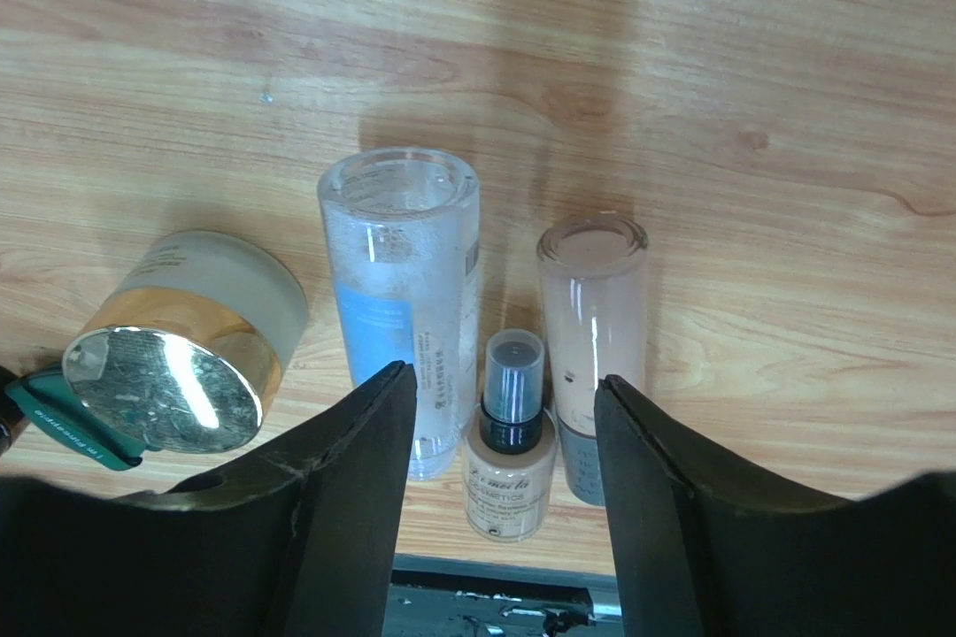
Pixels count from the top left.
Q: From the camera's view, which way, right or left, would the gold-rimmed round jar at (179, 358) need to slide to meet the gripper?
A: right
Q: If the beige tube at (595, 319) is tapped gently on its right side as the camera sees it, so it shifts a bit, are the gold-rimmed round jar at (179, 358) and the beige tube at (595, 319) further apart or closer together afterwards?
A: closer together
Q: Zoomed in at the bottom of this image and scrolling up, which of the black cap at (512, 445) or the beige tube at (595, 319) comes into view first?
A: the black cap
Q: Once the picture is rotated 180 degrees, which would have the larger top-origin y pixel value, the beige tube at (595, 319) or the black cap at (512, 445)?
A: the beige tube
